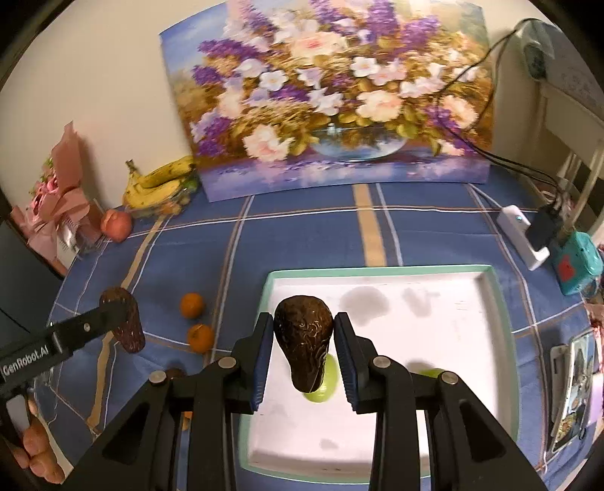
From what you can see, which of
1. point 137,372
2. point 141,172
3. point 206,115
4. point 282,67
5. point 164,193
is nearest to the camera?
point 137,372

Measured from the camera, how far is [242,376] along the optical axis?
0.232 feet

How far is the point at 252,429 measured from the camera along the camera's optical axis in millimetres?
188

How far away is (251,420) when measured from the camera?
0.639 feet

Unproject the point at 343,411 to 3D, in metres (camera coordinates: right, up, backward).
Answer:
(0.042, -0.150, -0.190)

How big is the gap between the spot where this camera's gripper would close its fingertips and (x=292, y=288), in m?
0.155

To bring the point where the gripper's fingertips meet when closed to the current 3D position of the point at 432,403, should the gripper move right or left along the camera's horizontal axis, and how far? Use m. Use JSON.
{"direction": "right", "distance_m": 0.044}

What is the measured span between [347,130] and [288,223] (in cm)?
18.2

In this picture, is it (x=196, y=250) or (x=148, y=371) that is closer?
(x=148, y=371)

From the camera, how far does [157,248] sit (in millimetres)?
384

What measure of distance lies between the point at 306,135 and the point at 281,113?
0.180ft

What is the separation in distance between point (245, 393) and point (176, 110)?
0.518 meters

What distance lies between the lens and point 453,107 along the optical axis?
263mm

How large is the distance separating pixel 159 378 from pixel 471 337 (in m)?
0.286

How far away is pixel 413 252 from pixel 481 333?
0.457 feet

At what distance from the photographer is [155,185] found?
42.4 centimetres

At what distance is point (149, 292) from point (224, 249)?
15.2 cm

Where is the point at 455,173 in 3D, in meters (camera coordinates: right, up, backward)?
(0.290, 0.161, -0.342)

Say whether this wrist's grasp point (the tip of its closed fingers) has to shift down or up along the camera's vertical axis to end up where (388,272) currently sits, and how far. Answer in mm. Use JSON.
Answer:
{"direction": "up", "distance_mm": 21}

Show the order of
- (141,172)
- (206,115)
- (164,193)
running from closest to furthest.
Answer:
(206,115)
(164,193)
(141,172)

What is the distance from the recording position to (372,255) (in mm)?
286

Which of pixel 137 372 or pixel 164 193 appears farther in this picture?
pixel 164 193

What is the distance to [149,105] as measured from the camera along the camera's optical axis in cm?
33.7

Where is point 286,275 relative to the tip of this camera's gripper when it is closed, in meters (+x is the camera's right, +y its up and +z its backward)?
(-0.018, 0.017, -0.144)

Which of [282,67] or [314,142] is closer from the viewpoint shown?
[282,67]

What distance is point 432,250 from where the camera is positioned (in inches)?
10.88

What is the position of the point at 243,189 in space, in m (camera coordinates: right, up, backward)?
(-0.108, 0.133, -0.415)
